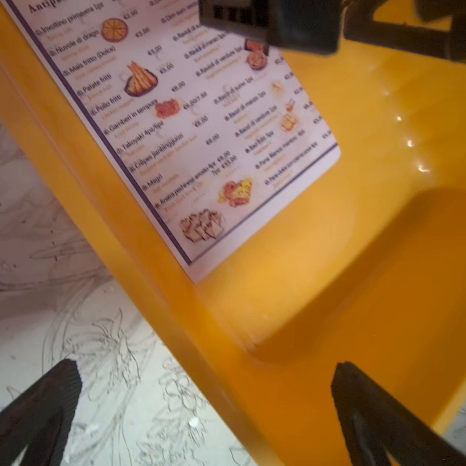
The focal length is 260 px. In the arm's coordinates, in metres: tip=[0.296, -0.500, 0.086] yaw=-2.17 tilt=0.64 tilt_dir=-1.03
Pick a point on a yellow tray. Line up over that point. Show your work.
Yellow tray: at (392, 274)
Where the gripper would land: (207, 375)
Error right in the picture ≈ 0.160 m
Error up in the picture ≈ 0.028 m
Picture right, in the arm's axes = (cos(yaw), sin(yaw)) = (cos(-2.17), sin(-2.17)) = (-0.564, -0.826)
Picture up, in the arm's axes = (-sin(yaw), cos(yaw)) = (0.826, -0.564)
Move = error right · picture right + error up · picture up = 0.160 · (-0.564, -0.826) + 0.028 · (0.826, -0.564) = (-0.067, -0.148) m
Target = tip + move = (0.296, -0.500) + (-0.067, -0.148) = (0.229, -0.648) m
Distance to move = √((-0.067)² + (-0.148)²) = 0.162 m
Lined up already (within 0.02 m)? 0.162 ≥ 0.02, so no
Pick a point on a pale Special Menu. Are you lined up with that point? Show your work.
Pale Special Menu: at (208, 128)
Where the gripper would land: (207, 375)
Error right in the picture ≈ 0.022 m
Error up in the picture ≈ 0.120 m
Picture right, in the arm's axes = (cos(yaw), sin(yaw)) = (cos(-2.17), sin(-2.17)) = (-0.564, -0.826)
Picture up, in the arm's axes = (-sin(yaw), cos(yaw)) = (0.826, -0.564)
Move = error right · picture right + error up · picture up = 0.022 · (-0.564, -0.826) + 0.120 · (0.826, -0.564) = (0.087, -0.086) m
Target = tip + move = (0.296, -0.500) + (0.087, -0.086) = (0.383, -0.586) m
Distance to move = √(0.087² + (-0.086)²) = 0.122 m
Lined up (within 0.02 m)? 0.122 ≥ 0.02, so no
